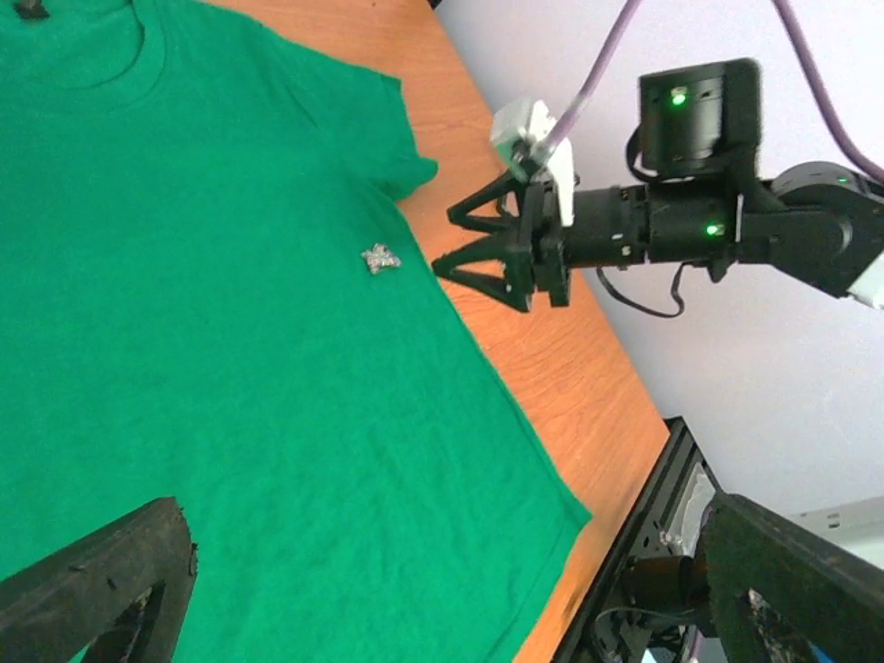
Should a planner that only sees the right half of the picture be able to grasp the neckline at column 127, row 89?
no

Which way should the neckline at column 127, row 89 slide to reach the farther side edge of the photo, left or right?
right

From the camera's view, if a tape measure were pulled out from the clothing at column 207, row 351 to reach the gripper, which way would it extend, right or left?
right

